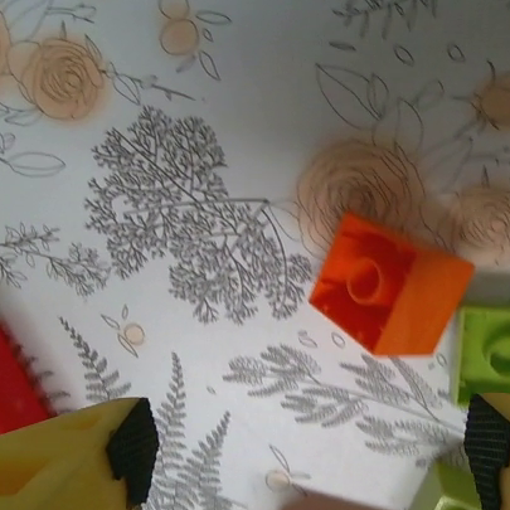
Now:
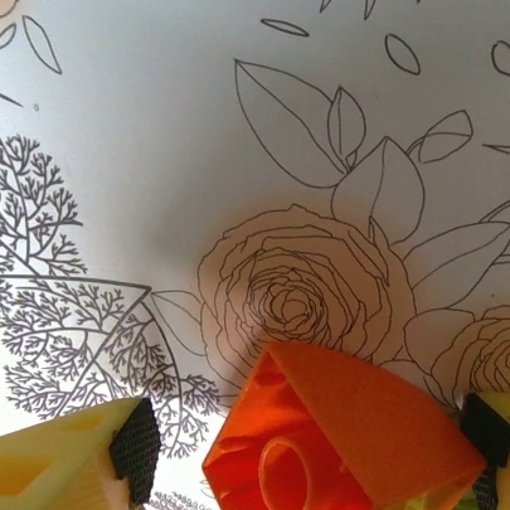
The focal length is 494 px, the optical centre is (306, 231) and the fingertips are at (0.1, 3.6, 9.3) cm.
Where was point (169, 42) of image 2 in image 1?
[281, 58]
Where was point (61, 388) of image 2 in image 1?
[206, 278]
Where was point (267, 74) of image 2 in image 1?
[334, 71]
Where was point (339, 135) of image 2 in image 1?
[374, 99]
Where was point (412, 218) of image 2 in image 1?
[417, 141]
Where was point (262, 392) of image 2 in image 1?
[346, 243]
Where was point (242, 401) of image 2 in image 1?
[331, 254]
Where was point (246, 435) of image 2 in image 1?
[334, 277]
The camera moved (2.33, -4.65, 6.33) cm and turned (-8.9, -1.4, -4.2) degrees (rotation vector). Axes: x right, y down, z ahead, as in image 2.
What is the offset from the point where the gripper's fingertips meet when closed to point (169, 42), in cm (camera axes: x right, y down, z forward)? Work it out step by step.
Match in image 1: (281, 58)
Lens distortion: small
Without the rotation = (281, 58) rotated by (8.9, 1.4, 4.2) degrees = (308, -35)
Shift in x = 308 - 169 = 139 px
Pixels from centre = 308 - 306 = 2 px
Depth = (focal length * move right - pixels from centre * move ahead) / shift = (494 * 2.33 - 2 * 6.33) / 139 = (1151.02 - 12.66) / 139 = 1138.36 / 139 = 8.2 cm
Right of the camera = (x - centre x) * depth / focal length = (169 - 306) * 8.2 / 494 = -2.3 cm
Down from the camera = (y - centre y) * depth / focal length = (42 - 231) * 8.2 / 494 = -3.1 cm
Offset = (right, down, depth) - fingertips = (-2.3, -3.1, 8.2) - (0.1, 3.6, 9.3) = (-2.4, -6.7, -1.1) cm
Between the fingers? no
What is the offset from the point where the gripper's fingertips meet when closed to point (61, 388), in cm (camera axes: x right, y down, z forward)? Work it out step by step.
Match in image 1: (206, 278)
Lens distortion: small
Without the rotation = (206, 278) rotated by (8.9, 1.4, 4.2) degrees = (218, 194)
Shift in y = 194 - 388 = -194 px
Pixels from centre = 194 - 231 = -37 px
Depth = (focal length * move down - pixels from centre * move ahead) / shift = (494 * (-4.65) - (-37) * 6.33) / (-194) = (-2297.1 - (-234.21)) / (-194) = -2062.89 / (-194) = 10.6 cm
Right of the camera = (x - centre x) * depth / focal length = (61 - 306) * 10.6 / 494 = -5.3 cm
Down from the camera = (y - centre y) * depth / focal length = (388 - 231) * 10.6 / 494 = 3.4 cm
Offset = (right, down, depth) - fingertips = (-5.3, 3.4, 10.6) - (0.1, 3.6, 9.3) = (-5.4, -0.2, 1.3) cm
Between the fingers? no
